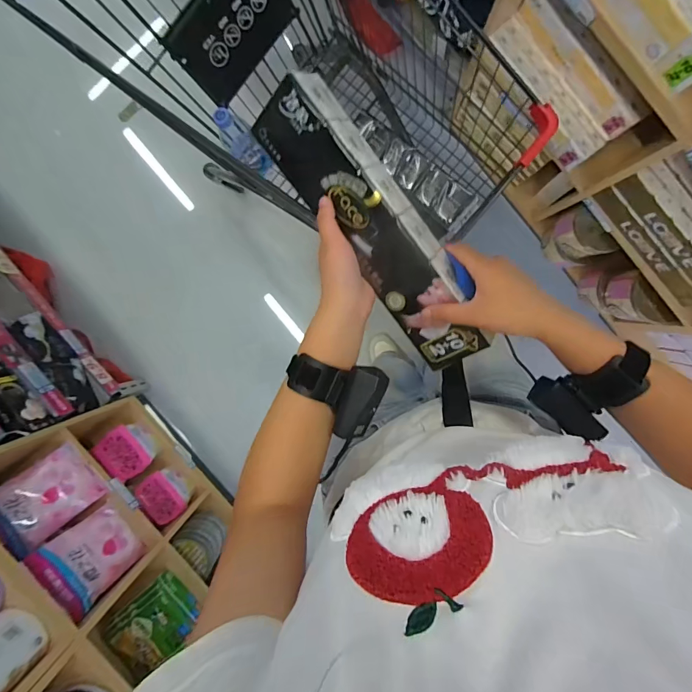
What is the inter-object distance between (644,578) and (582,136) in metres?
0.91

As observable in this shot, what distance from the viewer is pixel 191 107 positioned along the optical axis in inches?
29.50

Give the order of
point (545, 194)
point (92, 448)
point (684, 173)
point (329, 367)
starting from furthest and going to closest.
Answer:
1. point (92, 448)
2. point (545, 194)
3. point (684, 173)
4. point (329, 367)

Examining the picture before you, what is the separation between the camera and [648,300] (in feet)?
3.20

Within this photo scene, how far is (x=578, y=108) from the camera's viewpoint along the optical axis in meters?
0.80

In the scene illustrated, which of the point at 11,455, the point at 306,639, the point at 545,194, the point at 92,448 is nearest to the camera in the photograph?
the point at 306,639

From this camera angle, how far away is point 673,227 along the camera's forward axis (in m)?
0.75

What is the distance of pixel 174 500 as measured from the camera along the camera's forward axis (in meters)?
1.25

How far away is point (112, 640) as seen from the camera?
40.46 inches

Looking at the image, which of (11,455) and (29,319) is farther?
(29,319)

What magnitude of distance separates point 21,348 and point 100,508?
0.53 m

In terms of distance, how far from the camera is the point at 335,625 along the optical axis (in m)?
0.19

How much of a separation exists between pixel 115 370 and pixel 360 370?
1374 mm

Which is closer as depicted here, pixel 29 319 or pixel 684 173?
pixel 684 173

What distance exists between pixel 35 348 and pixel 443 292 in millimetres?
1324

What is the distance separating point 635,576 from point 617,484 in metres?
0.04

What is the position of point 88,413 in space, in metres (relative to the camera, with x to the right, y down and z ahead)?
(-0.782, 0.202, 1.226)

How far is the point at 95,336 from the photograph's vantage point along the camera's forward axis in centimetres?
152.2

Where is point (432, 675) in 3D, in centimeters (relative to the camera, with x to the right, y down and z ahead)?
(3.6, 13.4, 16.5)

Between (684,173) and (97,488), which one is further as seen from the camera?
(97,488)

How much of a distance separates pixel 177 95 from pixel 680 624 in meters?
0.92

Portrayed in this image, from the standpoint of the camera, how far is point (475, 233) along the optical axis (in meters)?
1.37

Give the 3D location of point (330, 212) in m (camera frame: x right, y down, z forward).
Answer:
(-0.014, -0.130, 0.381)
